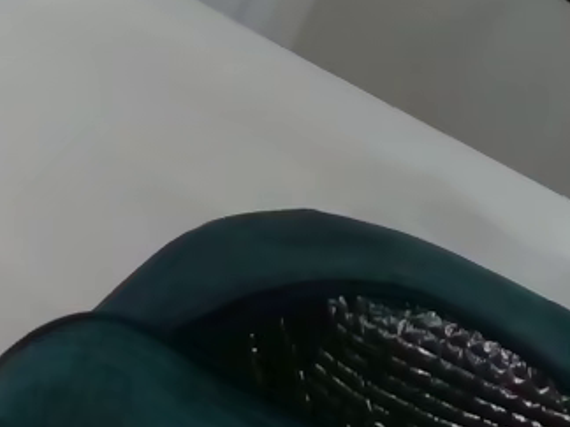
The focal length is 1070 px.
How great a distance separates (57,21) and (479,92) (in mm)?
1231

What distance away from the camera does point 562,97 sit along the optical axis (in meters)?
1.840

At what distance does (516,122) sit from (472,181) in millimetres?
1065

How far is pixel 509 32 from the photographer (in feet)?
5.974

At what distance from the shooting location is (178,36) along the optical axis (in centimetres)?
84.1

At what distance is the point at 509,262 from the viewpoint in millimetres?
748

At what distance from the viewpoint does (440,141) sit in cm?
90.0

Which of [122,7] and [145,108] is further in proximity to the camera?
[122,7]

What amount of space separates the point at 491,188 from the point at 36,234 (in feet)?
1.438

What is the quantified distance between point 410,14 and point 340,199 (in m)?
1.198

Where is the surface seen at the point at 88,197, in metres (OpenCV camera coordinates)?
(-0.106, -0.009, 0.576)

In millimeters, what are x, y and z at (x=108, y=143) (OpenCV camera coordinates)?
(-106, -42, 637)

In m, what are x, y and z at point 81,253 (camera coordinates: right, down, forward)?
(-0.101, 0.020, 0.529)

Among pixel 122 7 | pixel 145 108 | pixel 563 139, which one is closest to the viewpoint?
pixel 145 108

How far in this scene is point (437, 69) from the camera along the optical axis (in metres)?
1.879

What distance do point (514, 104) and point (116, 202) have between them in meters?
1.381

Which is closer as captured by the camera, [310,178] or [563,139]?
[310,178]

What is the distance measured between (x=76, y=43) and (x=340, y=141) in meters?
0.208

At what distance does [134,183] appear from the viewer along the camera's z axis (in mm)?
610

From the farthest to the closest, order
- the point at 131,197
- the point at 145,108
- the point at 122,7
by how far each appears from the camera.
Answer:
the point at 122,7, the point at 145,108, the point at 131,197

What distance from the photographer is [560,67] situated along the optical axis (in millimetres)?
1823

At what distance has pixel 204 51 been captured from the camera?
83.7 centimetres
